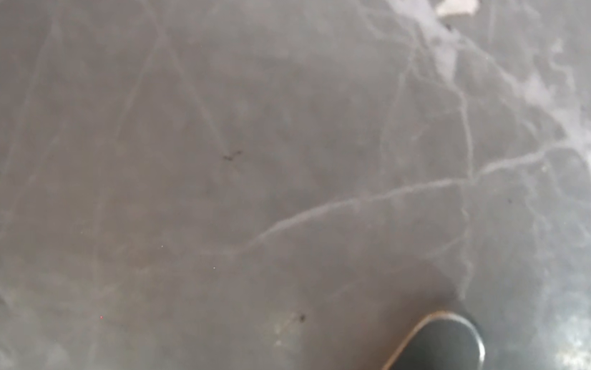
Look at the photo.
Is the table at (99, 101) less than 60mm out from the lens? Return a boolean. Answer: False
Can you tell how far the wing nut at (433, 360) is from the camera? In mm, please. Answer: 90mm.
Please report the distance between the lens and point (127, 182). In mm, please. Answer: 107mm.
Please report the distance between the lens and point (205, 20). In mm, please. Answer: 96mm.
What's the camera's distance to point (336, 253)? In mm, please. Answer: 98mm.
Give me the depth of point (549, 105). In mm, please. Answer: 81mm.
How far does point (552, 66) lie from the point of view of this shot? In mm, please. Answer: 79mm.
